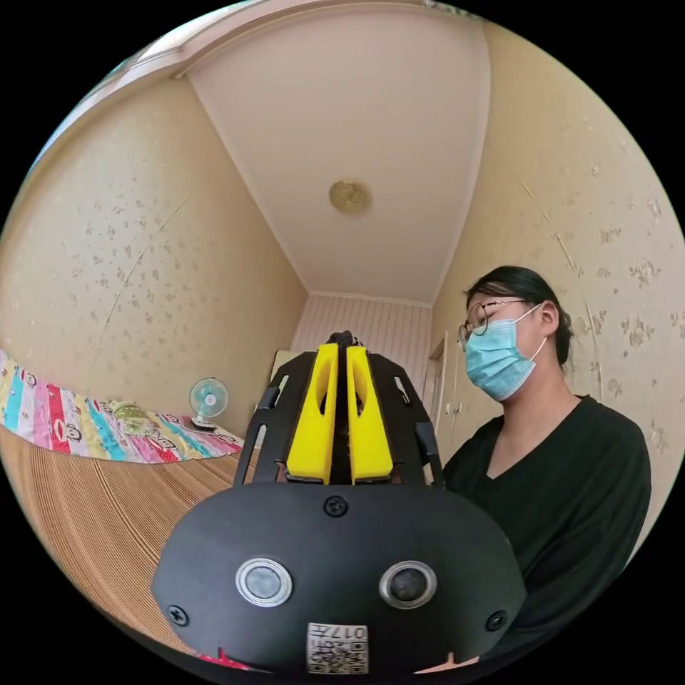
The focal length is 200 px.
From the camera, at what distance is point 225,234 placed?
1.618 m

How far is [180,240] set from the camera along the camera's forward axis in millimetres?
1193

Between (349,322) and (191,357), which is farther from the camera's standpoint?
(349,322)

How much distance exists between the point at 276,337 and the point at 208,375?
1219 millimetres

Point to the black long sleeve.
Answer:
[343, 337]

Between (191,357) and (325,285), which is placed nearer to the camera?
(191,357)

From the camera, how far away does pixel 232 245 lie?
1746 mm

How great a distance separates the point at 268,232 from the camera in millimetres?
2193

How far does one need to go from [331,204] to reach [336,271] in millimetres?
1135

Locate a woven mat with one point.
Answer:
(93,514)

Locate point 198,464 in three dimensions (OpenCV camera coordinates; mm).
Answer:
(-876, 683, 887)

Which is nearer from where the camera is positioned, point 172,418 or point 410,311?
point 172,418

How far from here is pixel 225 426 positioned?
2042 mm

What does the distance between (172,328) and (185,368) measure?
39.4 centimetres

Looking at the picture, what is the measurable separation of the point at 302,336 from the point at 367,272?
147.2cm

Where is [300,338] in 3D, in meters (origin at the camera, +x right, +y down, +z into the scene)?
(-0.782, -0.167, 3.337)

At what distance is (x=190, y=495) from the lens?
1.919 feet

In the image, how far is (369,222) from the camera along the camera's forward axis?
6.308 feet

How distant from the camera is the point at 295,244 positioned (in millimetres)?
2441
